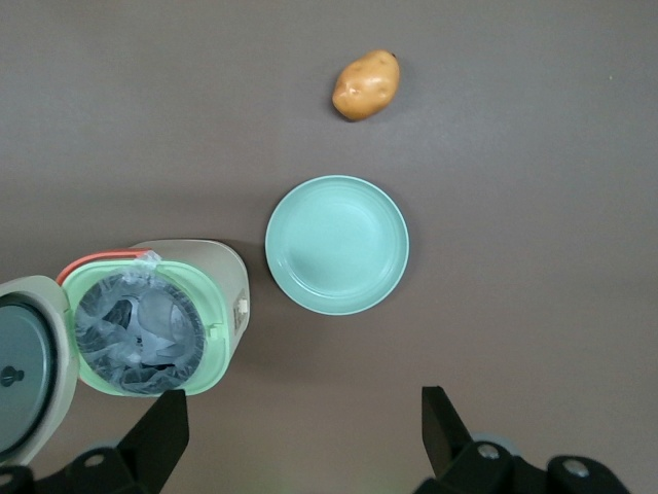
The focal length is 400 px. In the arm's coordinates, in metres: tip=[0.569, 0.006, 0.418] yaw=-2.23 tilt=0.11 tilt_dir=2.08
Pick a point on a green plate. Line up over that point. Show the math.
Green plate: at (336, 239)
Spot straight below the gripper: (340, 219)
Offset right in the image ≈ -0.005 m
Offset up in the image ≈ -0.029 m
Image right, in the arm's axes = (cos(yaw), sin(yaw)) = (cos(-2.23), sin(-2.23)) = (-0.612, -0.790)
Image up, in the arm's axes = (-sin(yaw), cos(yaw)) = (0.790, -0.612)
Move = offset right · image right + offset up · image up = -0.005 · (-0.612, -0.790) + (-0.029) · (0.790, -0.612) = (-0.020, 0.022) m
Target = tip + move = (0.569, 0.006) + (-0.020, 0.022) = (0.549, 0.028) m
Distance to move = √((-0.020)² + 0.022²) = 0.030 m
Lined up already (within 0.02 m)? 0.030 ≥ 0.02, so no
